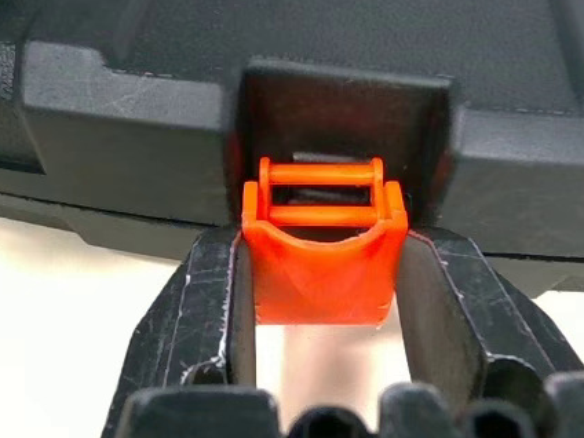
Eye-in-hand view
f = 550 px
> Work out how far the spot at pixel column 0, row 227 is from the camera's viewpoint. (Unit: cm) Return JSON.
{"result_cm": 13.9}
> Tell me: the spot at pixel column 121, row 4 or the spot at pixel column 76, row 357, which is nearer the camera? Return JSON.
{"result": "spot at pixel column 121, row 4"}
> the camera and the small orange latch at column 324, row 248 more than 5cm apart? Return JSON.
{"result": true}
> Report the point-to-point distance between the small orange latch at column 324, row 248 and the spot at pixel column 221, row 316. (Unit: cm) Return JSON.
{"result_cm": 3.1}
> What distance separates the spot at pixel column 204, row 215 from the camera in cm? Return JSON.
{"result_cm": 10.6}
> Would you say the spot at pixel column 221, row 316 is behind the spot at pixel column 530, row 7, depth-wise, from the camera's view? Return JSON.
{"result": false}
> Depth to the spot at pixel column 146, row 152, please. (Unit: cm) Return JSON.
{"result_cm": 9.3}
